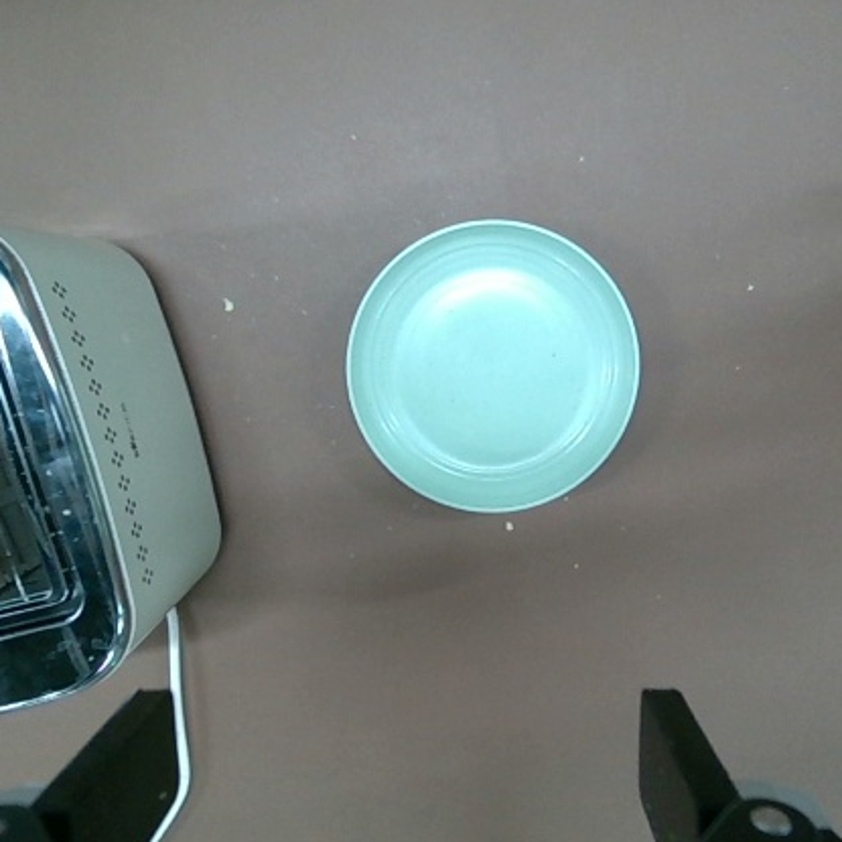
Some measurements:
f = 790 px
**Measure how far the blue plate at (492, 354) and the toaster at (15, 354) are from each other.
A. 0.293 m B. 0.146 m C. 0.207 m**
A.

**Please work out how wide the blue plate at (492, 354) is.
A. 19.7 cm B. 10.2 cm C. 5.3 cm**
A.

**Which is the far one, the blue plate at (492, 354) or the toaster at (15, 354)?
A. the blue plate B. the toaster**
A.

